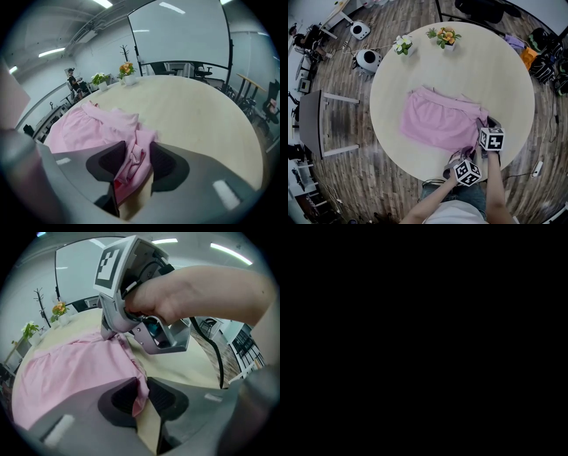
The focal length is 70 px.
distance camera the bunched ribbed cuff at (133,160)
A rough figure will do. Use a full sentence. The camera sees the bunched ribbed cuff at (133,160) at a depth of 9 centimetres.
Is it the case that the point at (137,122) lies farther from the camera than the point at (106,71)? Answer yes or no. no
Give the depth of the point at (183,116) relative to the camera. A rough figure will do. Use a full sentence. Seen from the camera, the point at (183,116) lies at a depth of 14 centimetres.
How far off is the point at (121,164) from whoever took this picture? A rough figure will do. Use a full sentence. Seen from the camera, the point at (121,164) lies at a depth of 8 centimetres.
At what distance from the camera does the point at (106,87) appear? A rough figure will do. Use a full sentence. The camera is separated from the point at (106,87) by 49 centimetres.
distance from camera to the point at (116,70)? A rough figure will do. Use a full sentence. The range from the camera to the point at (116,70) is 278 centimetres.
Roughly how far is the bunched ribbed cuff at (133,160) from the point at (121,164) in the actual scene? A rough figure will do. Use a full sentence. Taking depth into account, the bunched ribbed cuff at (133,160) and the point at (121,164) are 2 centimetres apart.
